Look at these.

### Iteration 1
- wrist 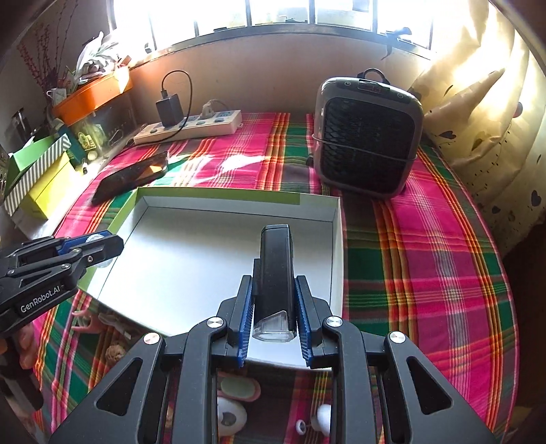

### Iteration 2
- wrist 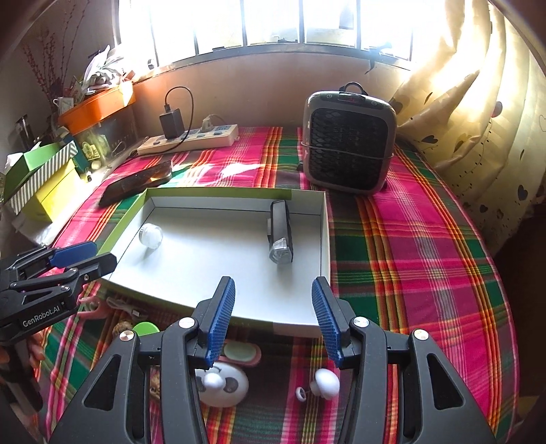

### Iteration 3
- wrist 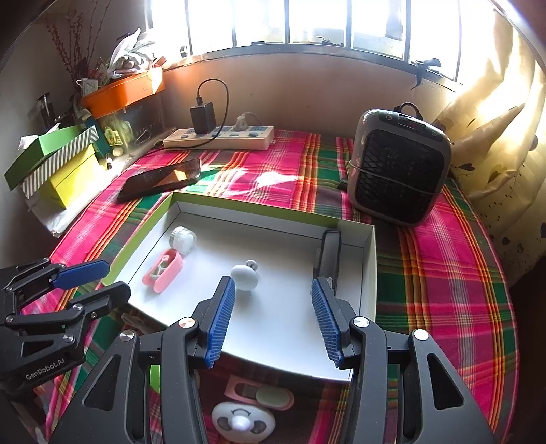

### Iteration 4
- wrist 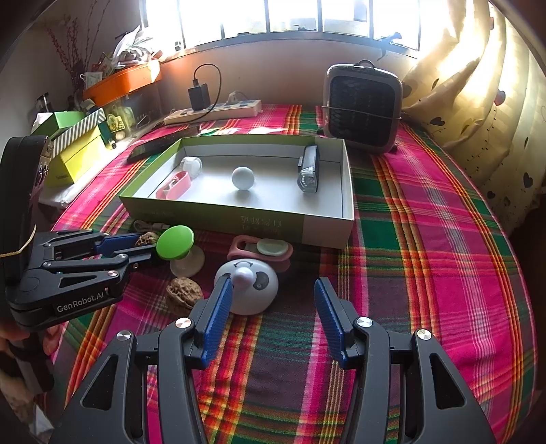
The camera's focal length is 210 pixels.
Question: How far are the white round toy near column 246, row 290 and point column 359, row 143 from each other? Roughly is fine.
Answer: 0.26 meters

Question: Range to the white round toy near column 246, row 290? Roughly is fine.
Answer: 0.13 meters

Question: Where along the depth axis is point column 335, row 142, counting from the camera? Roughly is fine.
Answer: 0.24 meters

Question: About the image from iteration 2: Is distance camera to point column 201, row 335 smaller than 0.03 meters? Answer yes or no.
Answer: no

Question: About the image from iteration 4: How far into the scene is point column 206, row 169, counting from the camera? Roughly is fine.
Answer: 0.27 meters

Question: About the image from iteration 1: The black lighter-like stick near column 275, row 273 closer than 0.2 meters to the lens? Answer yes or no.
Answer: yes

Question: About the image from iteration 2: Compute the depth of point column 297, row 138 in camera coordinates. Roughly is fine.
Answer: 0.42 meters

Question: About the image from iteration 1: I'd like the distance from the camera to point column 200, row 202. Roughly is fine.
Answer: 0.22 meters

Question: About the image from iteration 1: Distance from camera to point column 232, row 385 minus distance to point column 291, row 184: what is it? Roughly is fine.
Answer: -0.15 meters

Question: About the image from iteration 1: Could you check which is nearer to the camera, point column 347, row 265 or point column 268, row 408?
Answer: point column 268, row 408

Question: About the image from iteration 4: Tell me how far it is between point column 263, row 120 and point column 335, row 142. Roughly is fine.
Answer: 0.23 meters

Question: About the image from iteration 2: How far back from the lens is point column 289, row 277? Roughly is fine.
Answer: 0.19 meters

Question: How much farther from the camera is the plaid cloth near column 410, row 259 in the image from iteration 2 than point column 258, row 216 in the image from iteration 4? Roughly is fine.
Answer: 0.03 meters

